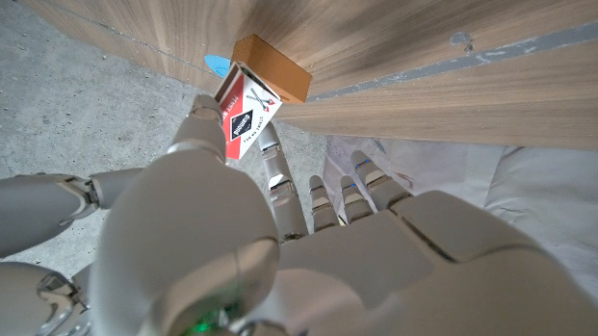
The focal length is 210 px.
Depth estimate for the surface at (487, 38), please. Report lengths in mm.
I'd say 159 millimeters.

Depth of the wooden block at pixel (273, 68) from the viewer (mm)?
270 millimeters from the camera.

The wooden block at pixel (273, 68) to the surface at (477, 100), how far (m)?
Around 0.238 meters, point to point.

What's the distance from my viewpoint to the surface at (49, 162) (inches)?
20.4 inches from the camera.

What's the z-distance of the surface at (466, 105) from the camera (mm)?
It's 263 millimeters away.

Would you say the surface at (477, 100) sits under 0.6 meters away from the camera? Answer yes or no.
yes

